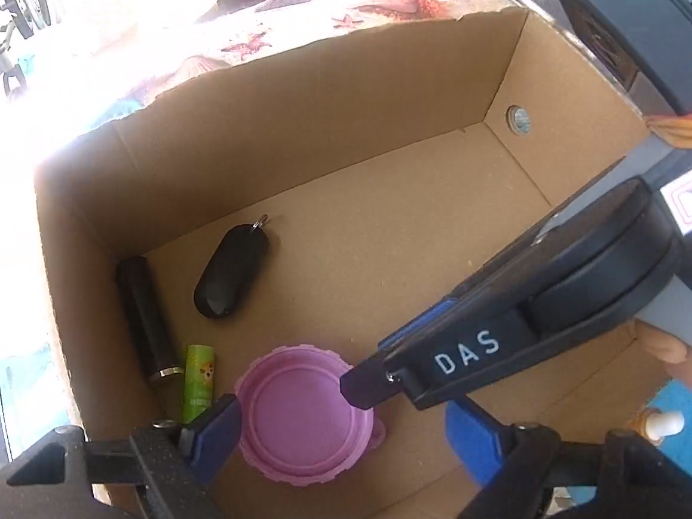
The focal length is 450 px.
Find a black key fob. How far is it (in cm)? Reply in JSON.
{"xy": [231, 269], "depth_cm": 26.2}
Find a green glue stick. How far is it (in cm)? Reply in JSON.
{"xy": [198, 380], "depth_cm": 23.7}
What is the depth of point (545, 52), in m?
0.245
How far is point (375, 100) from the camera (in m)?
0.263
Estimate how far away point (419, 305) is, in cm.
27.4
